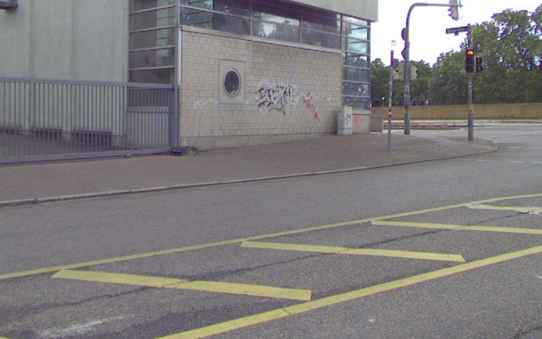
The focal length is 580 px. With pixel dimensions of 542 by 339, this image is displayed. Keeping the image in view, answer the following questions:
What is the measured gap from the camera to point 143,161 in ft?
45.2

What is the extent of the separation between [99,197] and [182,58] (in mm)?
9014

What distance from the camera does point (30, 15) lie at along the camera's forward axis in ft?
71.1

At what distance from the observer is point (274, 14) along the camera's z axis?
69.7 ft

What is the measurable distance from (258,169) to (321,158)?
2.90 metres

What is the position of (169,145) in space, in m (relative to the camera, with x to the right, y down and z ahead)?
(-2.94, -0.65, 16.57)

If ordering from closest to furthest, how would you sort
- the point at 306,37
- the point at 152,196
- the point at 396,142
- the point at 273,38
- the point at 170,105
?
the point at 152,196 → the point at 170,105 → the point at 396,142 → the point at 273,38 → the point at 306,37

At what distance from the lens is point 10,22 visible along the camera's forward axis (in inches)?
890

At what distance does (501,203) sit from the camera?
8.88m

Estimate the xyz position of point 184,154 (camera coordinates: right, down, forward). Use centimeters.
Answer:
(-235, -38, 1561)

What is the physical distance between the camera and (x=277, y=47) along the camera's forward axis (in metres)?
21.2

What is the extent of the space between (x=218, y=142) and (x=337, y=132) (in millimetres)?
5769

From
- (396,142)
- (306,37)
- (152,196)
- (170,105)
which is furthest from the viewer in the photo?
(306,37)

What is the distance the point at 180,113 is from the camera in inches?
689

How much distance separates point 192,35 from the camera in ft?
57.9

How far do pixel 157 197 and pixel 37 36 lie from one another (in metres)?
15.3

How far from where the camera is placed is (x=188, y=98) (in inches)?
697

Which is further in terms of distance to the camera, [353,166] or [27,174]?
[353,166]

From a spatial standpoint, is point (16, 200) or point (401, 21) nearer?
point (16, 200)

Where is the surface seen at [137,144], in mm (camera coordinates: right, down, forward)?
(-3728, -655, 15917)

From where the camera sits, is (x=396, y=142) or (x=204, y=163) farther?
(x=396, y=142)

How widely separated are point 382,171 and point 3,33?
18043 millimetres

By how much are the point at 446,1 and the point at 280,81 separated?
13971 mm
